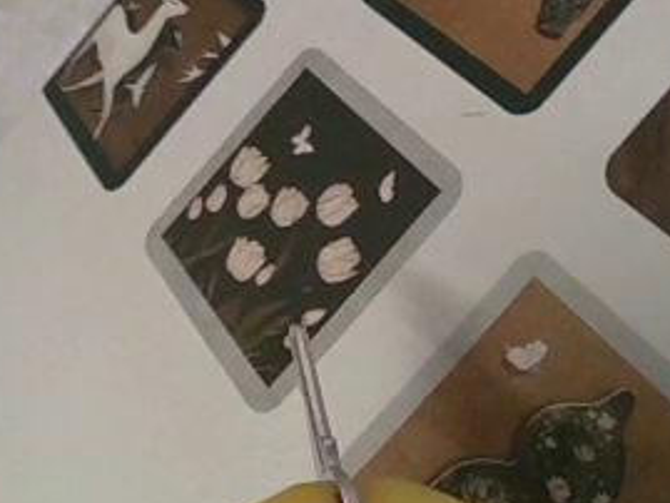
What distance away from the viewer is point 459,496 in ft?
0.331

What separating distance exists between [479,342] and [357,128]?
0.118 feet

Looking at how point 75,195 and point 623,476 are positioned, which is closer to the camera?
point 623,476

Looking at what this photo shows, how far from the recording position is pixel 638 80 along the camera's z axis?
0.105 m

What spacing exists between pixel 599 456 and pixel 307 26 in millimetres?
76

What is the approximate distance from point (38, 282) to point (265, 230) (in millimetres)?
46

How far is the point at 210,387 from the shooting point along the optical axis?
12.6 centimetres

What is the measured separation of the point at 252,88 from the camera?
14.3 cm

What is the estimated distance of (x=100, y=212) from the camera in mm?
153

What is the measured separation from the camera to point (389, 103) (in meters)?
0.126

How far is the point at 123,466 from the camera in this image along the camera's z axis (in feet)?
0.430

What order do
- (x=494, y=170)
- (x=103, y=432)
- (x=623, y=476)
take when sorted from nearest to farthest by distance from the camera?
(x=623, y=476) → (x=494, y=170) → (x=103, y=432)

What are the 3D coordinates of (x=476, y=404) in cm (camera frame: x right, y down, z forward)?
(1.5, 1.6, 10.3)

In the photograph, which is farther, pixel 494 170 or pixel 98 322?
pixel 98 322

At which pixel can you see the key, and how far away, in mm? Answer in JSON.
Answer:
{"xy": [317, 407], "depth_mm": 114}

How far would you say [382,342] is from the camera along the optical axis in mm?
113

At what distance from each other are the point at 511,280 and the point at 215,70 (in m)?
0.065

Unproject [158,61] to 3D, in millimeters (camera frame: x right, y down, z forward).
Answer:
(-29, -31, 159)
